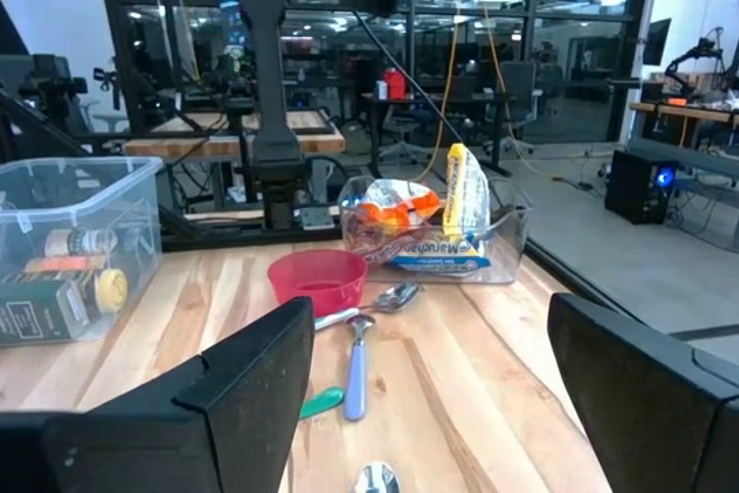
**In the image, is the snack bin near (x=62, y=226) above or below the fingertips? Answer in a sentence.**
The snack bin near (x=62, y=226) appears above the fingertips in the image.

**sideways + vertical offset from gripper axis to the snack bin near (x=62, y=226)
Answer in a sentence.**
The gripper should go 32.7cm to the left and 7.5cm down.

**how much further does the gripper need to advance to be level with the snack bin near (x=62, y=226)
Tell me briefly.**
Around 29.6cm forward.

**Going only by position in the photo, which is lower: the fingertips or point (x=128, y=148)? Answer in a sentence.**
The fingertips are lower in the photo.

